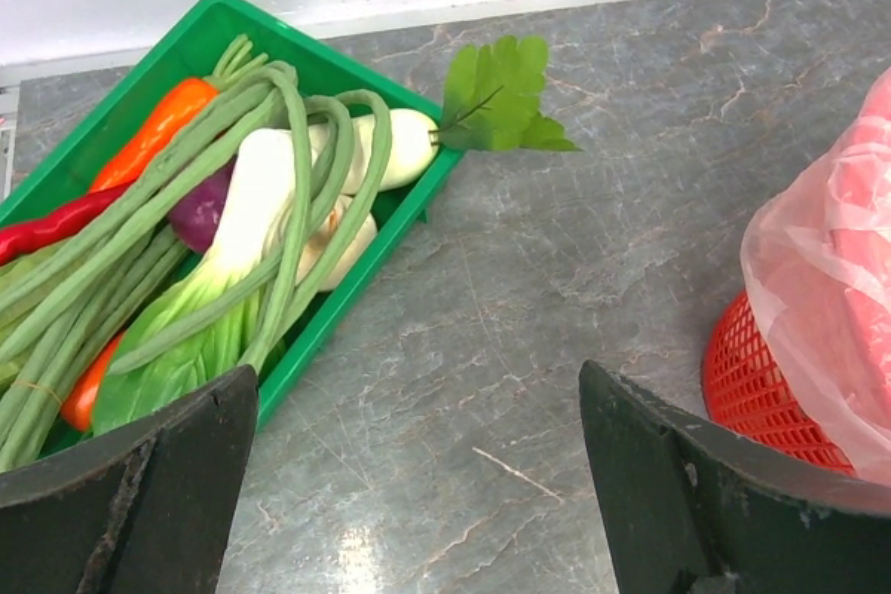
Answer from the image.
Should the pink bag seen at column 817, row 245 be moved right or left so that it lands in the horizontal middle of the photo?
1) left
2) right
1)
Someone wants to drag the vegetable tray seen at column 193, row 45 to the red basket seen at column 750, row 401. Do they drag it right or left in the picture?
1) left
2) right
2)
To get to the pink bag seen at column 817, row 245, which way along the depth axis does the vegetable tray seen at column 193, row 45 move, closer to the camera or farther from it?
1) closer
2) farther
1)
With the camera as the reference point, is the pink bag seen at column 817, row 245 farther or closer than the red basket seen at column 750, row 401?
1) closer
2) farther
1)
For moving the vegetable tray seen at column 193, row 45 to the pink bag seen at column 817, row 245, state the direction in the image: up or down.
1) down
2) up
1)
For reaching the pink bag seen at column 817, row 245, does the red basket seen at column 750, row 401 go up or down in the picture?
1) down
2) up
2)
